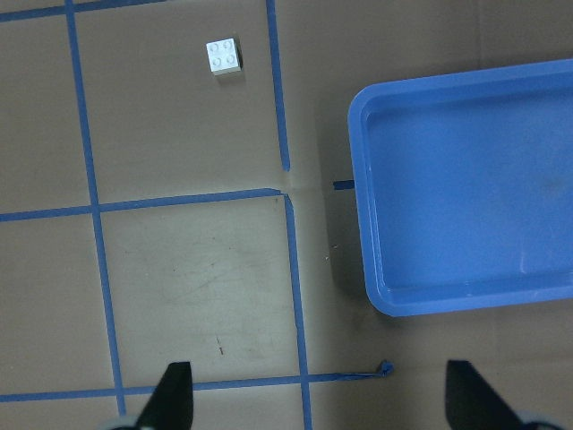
Query: Give me the in-plane correction for aiming the gripper at the tray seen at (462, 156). Measure in inches.
Result: 7.6 to the right, then 3.7 up
Query: What is the projected distance from the fingertips to the tray along the approach direction? Measure in inches. Leave out the unit.
Result: 13.5
